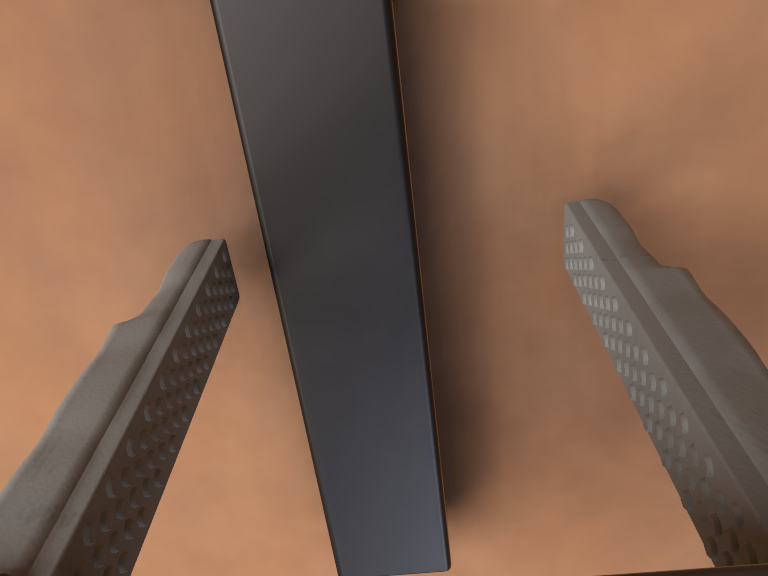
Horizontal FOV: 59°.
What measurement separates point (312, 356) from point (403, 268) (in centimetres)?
3.3

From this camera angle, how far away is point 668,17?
15.5 cm

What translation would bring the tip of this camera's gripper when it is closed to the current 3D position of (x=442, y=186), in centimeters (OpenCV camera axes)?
(1.2, -1.7, 0.7)

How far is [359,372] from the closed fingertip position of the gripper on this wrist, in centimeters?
3.2

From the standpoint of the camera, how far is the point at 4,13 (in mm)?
156

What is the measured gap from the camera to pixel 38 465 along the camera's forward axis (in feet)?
0.322

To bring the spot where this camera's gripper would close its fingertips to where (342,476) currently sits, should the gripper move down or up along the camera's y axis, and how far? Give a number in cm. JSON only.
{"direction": "down", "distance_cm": 6.1}

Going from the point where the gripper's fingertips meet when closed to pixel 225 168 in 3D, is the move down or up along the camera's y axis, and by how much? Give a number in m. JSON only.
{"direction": "up", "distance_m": 0.021}

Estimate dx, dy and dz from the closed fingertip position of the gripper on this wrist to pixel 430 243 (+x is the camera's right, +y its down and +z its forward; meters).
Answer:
(0.009, -0.003, 0.014)

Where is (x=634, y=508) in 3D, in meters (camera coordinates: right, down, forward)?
(0.083, 0.073, 0.228)

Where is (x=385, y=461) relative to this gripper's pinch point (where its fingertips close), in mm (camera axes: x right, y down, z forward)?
(-3, 56, 18)

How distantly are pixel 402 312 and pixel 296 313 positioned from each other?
2.5 cm

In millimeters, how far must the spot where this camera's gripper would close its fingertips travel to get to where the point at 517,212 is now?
35

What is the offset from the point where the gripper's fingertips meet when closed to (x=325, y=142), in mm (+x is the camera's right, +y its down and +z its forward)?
(-15, -22, -24)

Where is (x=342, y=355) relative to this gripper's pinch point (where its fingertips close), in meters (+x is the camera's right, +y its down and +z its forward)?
(-0.013, 0.026, 0.002)

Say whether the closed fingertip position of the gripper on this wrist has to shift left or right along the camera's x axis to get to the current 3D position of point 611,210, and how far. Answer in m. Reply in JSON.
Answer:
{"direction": "right", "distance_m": 0.048}

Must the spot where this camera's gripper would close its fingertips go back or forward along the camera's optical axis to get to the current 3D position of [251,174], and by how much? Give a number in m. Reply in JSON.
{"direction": "back", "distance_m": 0.020}

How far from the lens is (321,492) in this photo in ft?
0.630

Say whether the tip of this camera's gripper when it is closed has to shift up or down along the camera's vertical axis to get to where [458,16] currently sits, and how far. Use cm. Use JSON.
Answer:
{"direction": "up", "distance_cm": 5.3}

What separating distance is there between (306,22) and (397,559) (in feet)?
0.498
